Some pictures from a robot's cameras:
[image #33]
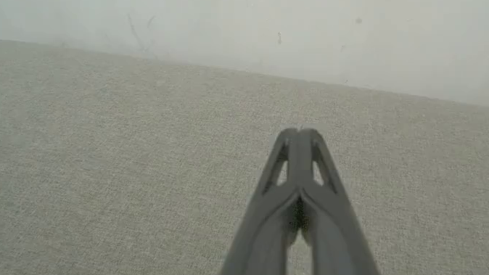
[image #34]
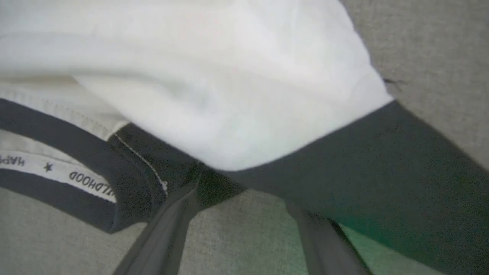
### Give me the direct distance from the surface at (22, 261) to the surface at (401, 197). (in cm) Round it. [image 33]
27 cm

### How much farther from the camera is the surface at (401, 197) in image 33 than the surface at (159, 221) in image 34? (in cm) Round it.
22 cm

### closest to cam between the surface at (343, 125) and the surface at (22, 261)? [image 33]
the surface at (22, 261)

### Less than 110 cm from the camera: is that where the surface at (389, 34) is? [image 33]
yes

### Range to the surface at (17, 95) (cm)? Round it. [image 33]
42 cm

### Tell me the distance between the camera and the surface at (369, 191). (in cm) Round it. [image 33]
29 cm

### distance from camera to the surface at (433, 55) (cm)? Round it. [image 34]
8 cm

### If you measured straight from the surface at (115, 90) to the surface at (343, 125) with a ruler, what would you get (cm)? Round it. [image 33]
26 cm

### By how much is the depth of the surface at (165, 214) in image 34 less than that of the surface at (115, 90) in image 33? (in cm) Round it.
35 cm

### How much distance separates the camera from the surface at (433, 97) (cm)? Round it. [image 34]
8 cm

